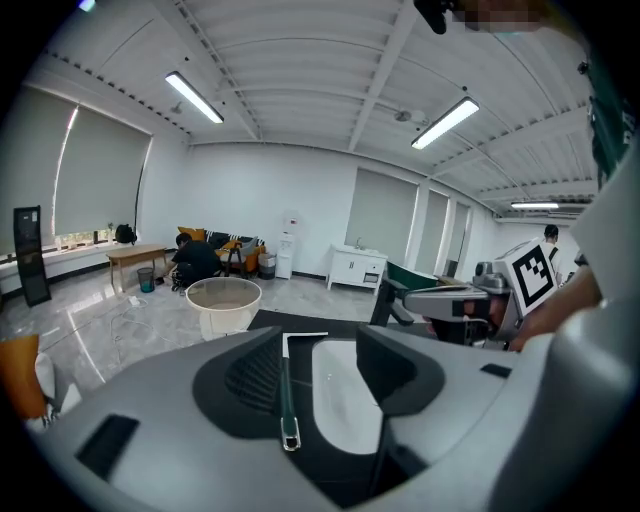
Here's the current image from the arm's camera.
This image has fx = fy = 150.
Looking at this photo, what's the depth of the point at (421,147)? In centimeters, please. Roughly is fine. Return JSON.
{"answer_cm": 160}
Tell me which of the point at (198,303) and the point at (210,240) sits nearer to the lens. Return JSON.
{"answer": "point at (198,303)"}
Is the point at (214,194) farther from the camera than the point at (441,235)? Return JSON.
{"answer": false}
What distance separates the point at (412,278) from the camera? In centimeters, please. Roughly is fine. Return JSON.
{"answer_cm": 240}
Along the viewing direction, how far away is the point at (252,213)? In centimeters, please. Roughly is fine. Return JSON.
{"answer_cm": 278}
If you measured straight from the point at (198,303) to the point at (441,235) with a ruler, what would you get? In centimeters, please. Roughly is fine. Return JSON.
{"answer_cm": 458}
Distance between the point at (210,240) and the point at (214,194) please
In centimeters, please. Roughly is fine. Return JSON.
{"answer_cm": 98}
